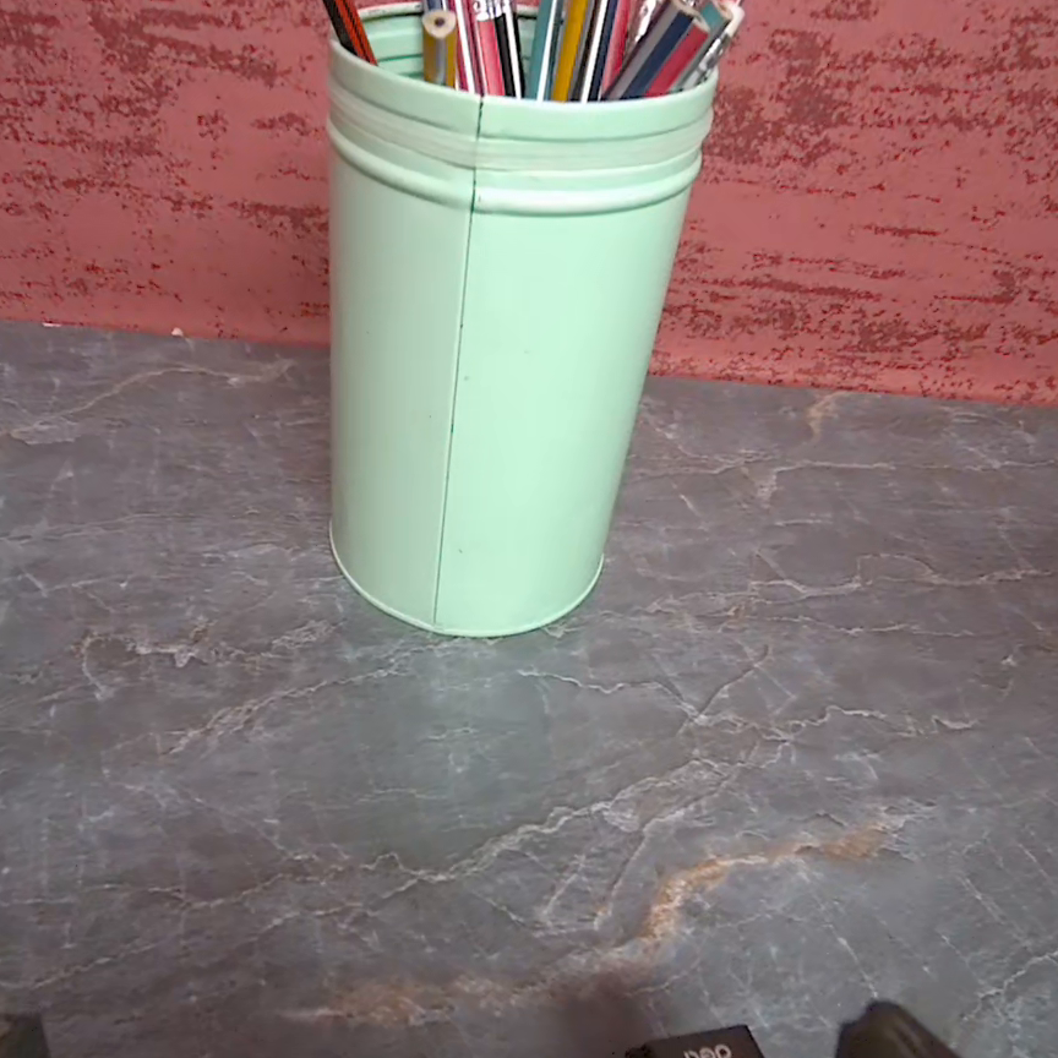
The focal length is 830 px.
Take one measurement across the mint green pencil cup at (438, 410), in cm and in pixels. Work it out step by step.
Actual size ≈ 15.4 cm
Edge pixels: (389, 612), (515, 100)
Apparent size = √((515 − 389)² + (612 − 100)²) = 527 px
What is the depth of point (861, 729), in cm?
26.7
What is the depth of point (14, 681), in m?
0.259
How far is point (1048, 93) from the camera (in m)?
0.368
